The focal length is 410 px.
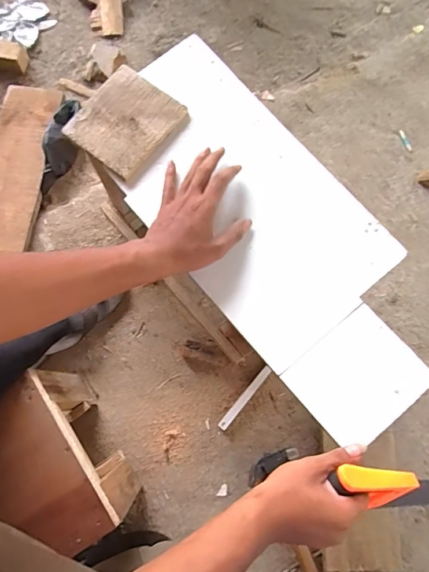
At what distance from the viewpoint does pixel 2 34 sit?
905mm

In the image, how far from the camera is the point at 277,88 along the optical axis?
902 mm

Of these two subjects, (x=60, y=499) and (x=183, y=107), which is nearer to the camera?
(x=60, y=499)

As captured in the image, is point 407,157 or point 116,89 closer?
point 116,89

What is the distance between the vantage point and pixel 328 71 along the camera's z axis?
0.909 meters

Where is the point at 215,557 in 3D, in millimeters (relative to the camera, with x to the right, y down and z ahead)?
(1, 227, 338)

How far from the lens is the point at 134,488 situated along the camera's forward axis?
623mm

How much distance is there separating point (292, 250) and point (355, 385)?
0.176 m

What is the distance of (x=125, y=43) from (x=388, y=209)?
67.6 cm

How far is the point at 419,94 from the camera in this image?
901 millimetres

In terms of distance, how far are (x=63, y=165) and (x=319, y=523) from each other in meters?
0.773

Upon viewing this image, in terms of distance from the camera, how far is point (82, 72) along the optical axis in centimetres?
89.7

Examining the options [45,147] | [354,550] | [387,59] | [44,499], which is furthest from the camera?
[387,59]

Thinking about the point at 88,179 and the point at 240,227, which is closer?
the point at 240,227

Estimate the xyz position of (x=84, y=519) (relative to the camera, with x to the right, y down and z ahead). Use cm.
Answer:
(-15.5, 27.7, 47.4)

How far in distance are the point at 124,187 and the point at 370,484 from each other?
1.467 ft

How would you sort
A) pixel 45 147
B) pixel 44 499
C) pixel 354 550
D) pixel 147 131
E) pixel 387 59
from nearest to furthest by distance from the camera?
pixel 44 499 < pixel 147 131 < pixel 354 550 < pixel 45 147 < pixel 387 59

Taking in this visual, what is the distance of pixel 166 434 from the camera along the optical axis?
0.702m

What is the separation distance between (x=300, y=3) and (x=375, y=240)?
72.8 cm

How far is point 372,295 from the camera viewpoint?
31.09 inches

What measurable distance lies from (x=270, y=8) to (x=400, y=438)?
0.939 metres

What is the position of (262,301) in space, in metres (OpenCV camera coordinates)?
(0.057, 0.019, 0.501)

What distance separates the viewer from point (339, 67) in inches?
35.89
